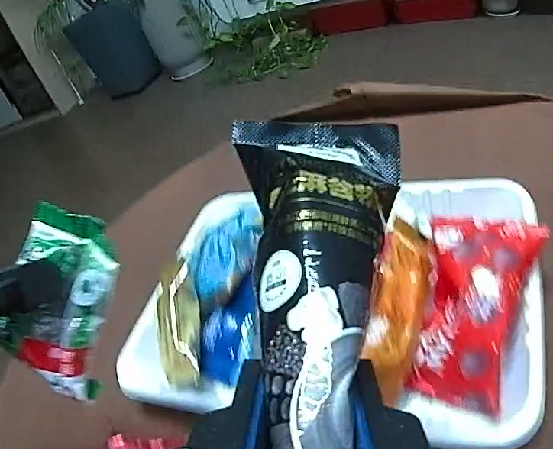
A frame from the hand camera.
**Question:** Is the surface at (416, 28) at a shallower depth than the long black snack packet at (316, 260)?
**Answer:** no

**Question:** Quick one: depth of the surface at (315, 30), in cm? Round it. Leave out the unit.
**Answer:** 195

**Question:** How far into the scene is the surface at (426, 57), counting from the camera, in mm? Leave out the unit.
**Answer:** 1530

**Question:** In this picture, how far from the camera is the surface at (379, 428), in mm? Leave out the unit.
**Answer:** 80

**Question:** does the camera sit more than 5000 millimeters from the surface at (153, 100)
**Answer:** no

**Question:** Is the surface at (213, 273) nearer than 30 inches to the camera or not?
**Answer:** yes

